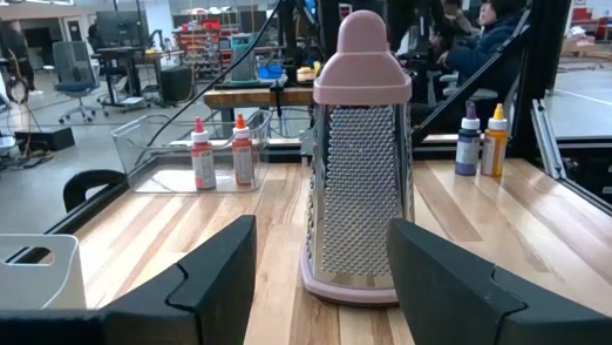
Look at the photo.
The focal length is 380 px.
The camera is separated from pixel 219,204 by 594 mm.
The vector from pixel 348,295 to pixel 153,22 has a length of 4614 mm.
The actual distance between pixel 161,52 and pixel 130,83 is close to 492 mm.
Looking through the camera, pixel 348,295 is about 352 mm away.
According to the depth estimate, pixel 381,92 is 309 mm from the camera.
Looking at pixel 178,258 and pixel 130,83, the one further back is pixel 130,83.
